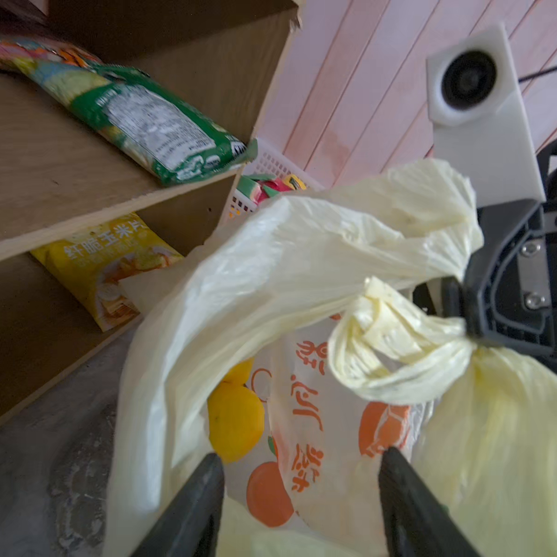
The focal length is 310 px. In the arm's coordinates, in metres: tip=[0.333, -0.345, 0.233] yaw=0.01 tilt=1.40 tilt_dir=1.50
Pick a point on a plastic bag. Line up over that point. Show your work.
Plastic bag: at (288, 259)
Spot straight below the gripper: (245, 522)
Gap right in the image ~ -0.021 m (as if seen from straight overhead; perspective puts the point's pixel right of the landing spot)
Gap up in the image ~ 0.044 m
Image right, in the arm's axes = (cos(yaw), sin(yaw)) = (cos(0.01), sin(0.01)) = (1.000, 0.010)
Image up, in the arm's axes = (-sin(yaw), cos(yaw)) = (-0.010, 1.000)
Move = gap right * image right + gap up * image up = -0.021 * (1.000, 0.010) + 0.044 * (-0.010, 1.000) = (-0.021, 0.044) m
Goal = tip + move = (0.333, -0.345) + (-0.021, 0.044) = (0.312, -0.301) m
Length of the move = sqrt((-0.021)**2 + 0.044**2) = 0.049 m
Already lined up (within 0.02 m)? 0.049 >= 0.02, so no
